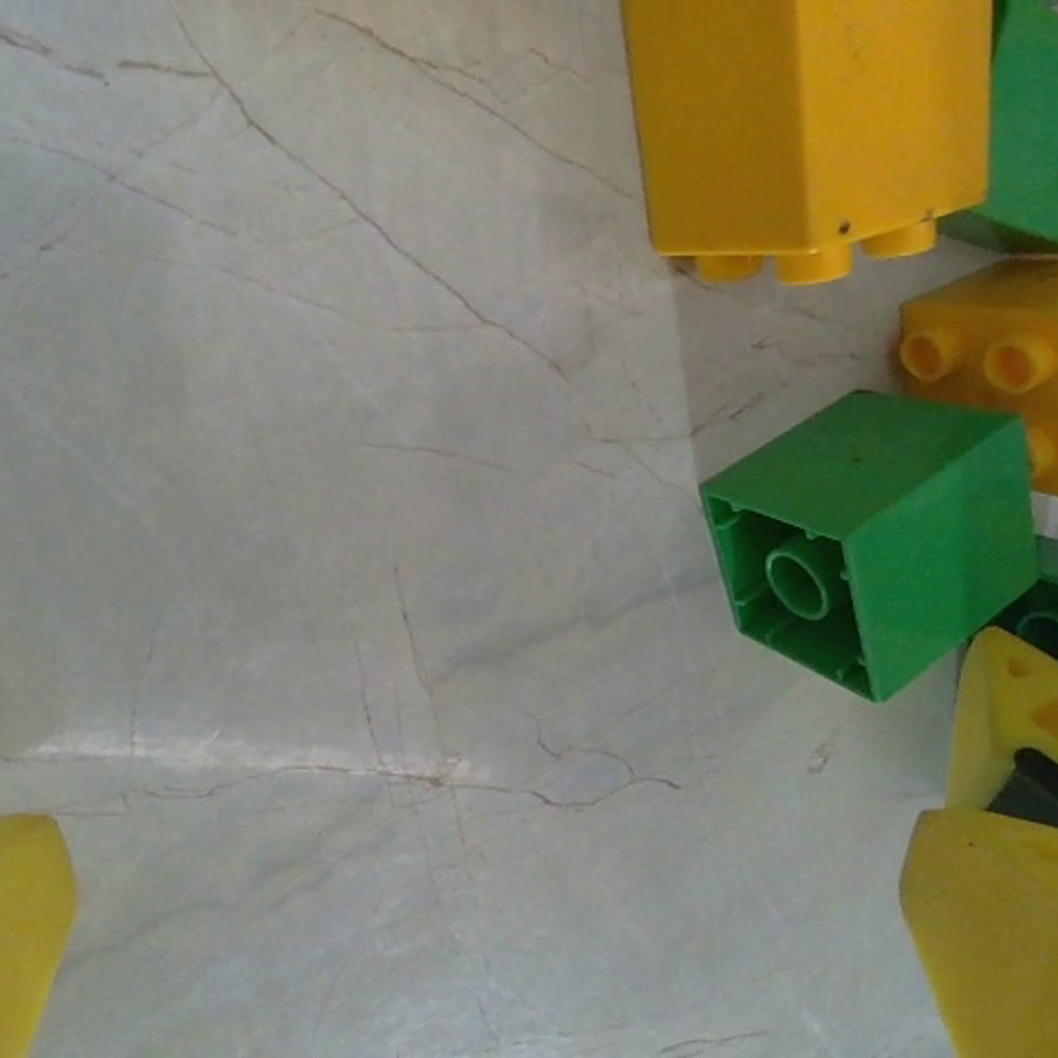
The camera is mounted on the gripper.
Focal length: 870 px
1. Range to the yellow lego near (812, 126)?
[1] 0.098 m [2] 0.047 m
1
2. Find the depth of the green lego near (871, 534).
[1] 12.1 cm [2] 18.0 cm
1
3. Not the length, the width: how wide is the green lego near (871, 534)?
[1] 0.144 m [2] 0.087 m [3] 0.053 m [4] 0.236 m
3
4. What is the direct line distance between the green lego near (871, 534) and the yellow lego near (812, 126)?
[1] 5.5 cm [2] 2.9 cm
1
